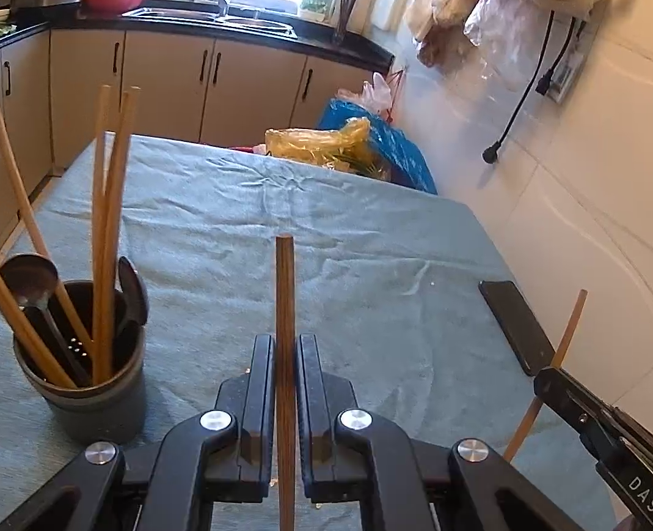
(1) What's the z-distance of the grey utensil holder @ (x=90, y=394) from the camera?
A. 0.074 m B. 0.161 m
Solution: B. 0.161 m
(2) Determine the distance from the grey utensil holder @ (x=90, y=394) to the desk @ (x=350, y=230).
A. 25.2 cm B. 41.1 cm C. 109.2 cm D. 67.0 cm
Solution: B. 41.1 cm
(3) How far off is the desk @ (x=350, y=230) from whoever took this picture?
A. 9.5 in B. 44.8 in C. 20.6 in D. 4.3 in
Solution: C. 20.6 in
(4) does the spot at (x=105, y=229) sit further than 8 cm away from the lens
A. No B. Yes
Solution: B. Yes
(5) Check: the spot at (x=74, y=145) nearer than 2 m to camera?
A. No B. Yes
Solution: B. Yes
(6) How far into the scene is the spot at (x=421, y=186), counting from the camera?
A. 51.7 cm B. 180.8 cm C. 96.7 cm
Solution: C. 96.7 cm
